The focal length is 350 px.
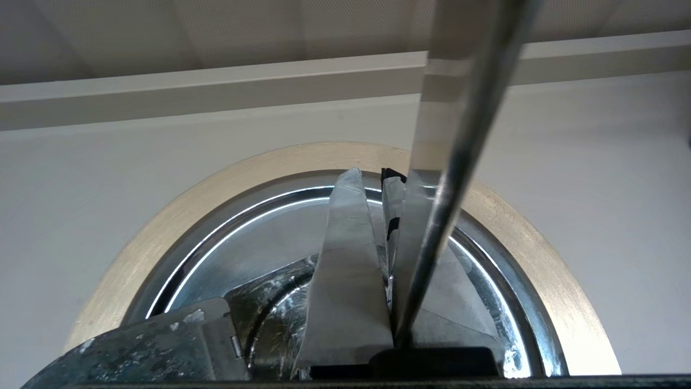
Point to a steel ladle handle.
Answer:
[459, 135]

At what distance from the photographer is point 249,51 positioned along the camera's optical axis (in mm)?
247

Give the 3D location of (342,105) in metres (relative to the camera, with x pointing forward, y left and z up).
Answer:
(0.260, 0.004, 0.067)

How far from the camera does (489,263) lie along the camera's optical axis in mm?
209

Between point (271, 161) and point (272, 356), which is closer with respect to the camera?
point (272, 356)

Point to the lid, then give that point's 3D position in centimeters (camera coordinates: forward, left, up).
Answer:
(253, 238), at (21.2, 5.8, -2.6)

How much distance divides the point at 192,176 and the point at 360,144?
11.5cm

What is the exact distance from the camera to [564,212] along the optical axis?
233mm

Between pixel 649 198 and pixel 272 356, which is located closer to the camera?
pixel 272 356

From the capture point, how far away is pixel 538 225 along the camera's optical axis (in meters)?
0.228

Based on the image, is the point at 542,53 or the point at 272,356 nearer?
the point at 272,356

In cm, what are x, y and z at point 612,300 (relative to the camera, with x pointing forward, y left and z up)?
(20.9, -16.0, -6.4)

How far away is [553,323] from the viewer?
19.7 cm

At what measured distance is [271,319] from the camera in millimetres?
193

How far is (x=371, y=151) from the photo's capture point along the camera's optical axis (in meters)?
0.240

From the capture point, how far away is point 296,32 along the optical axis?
24.0cm

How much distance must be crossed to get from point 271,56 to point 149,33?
0.079 meters

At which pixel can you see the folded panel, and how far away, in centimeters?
[161, 346], 17.5 centimeters

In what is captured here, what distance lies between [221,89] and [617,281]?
0.284 meters

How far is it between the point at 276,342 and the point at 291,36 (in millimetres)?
198
